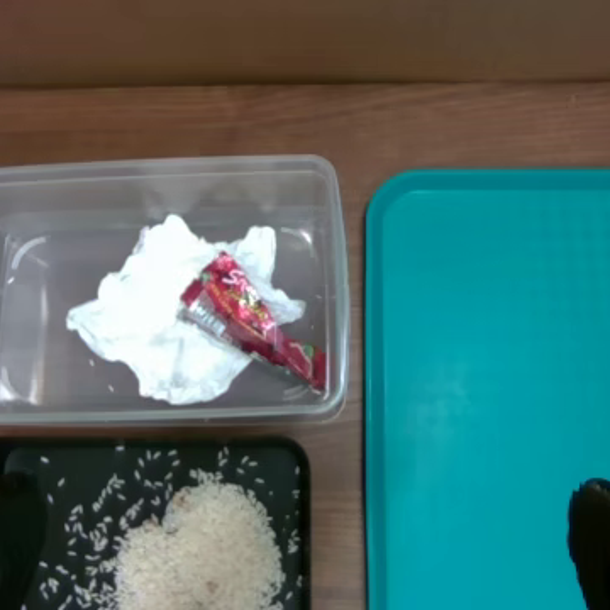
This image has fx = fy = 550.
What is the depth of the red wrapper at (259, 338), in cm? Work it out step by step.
Real span ≈ 11.2 cm
Opposite edges: (199, 277), (298, 377)
Span in pixels = sqrt((298 - 199)^2 + (377 - 277)^2) = 141 px
Depth = focal length * real span / span in pixels = 550 * 11.2 / 141 = 43.7 cm
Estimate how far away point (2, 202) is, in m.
0.443
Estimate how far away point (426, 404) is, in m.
0.457
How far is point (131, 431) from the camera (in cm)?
46.0
